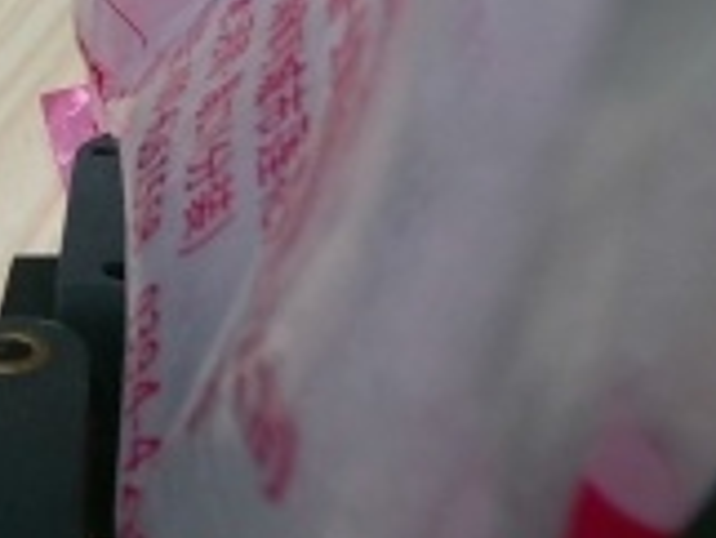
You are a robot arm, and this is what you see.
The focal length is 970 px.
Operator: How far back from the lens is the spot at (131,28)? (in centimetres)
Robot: 12.1 centimetres.
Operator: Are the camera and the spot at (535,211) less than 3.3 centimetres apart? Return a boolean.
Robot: False
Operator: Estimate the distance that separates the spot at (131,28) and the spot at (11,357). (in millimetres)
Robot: 57 millimetres.
